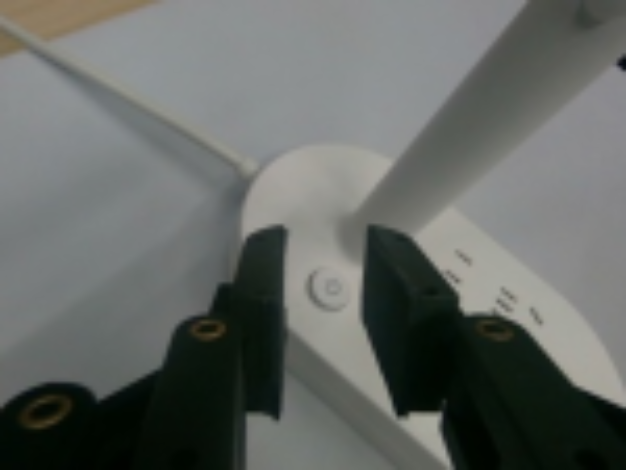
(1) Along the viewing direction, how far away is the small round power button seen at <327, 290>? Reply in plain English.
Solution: Along the camera's viewing axis, the small round power button seen at <327, 290> is 6.0 in out.
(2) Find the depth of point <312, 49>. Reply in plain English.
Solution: Relative to the camera, point <312, 49> sits at a depth of 10.5 in.
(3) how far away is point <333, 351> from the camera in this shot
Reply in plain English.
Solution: The distance from the camera to point <333, 351> comes out to 5.7 in.
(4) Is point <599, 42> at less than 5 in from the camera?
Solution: Yep.
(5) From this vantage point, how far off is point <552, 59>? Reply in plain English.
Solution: The camera is separated from point <552, 59> by 3.5 in.
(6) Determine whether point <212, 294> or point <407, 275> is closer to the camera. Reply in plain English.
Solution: In the comparison between point <212, 294> and point <407, 275>, the closer to the camera is point <407, 275>.
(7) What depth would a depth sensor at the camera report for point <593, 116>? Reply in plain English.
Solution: The distance between the lens and point <593, 116> is 13.7 in.
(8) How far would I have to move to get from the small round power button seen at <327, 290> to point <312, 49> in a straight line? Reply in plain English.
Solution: Measured point to point, the small round power button seen at <327, 290> and point <312, 49> are 7.0 in apart.
